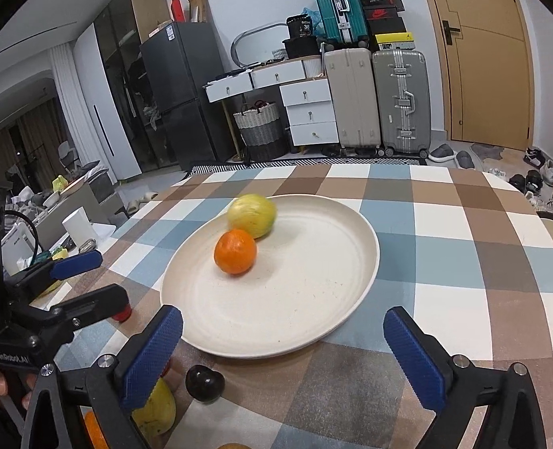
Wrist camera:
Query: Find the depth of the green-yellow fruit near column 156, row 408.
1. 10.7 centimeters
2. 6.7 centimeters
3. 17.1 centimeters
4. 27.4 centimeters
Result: 1
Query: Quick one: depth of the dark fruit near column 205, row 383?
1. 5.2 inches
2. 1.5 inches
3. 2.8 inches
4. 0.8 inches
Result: 1
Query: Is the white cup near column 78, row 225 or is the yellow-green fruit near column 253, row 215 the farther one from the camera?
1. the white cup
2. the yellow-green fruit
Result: 1
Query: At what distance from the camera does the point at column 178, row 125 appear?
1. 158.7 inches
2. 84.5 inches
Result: 2
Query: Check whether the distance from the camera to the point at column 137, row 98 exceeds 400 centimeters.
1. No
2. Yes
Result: 1
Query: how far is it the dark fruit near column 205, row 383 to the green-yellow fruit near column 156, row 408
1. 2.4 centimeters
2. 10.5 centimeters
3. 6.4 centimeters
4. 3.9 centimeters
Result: 4
